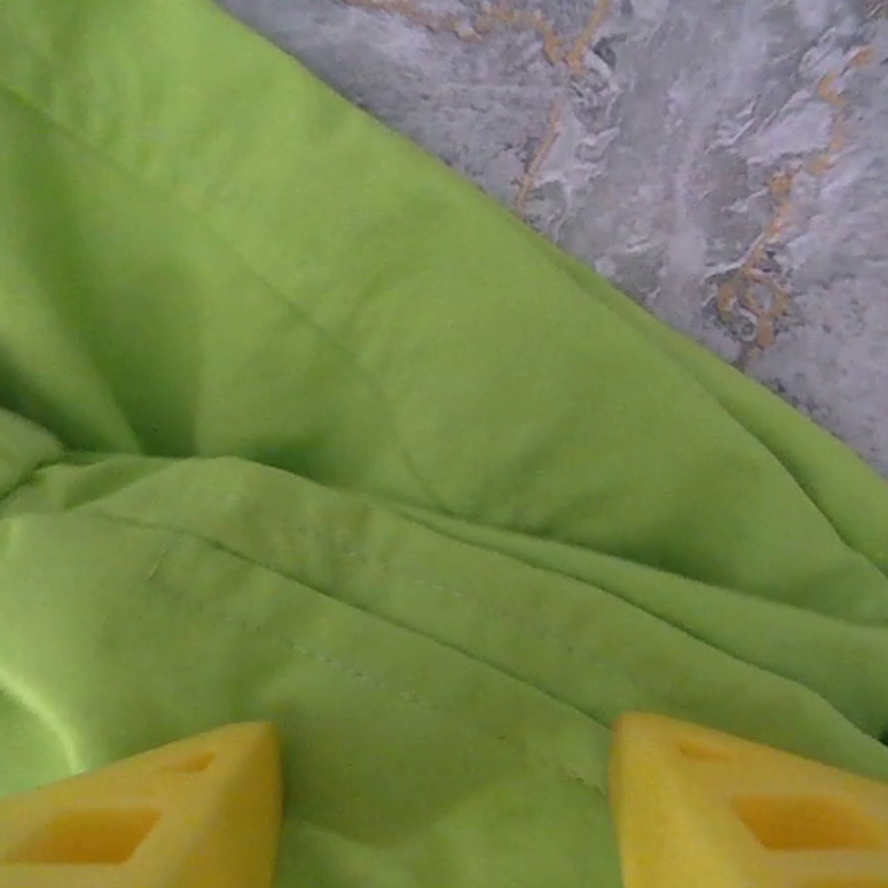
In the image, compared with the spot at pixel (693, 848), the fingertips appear higher.
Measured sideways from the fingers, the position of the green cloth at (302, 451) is 2 cm left.
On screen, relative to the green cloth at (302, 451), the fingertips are lower.
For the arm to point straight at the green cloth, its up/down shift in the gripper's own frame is 2 cm up.
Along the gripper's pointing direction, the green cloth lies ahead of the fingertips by 4 cm.
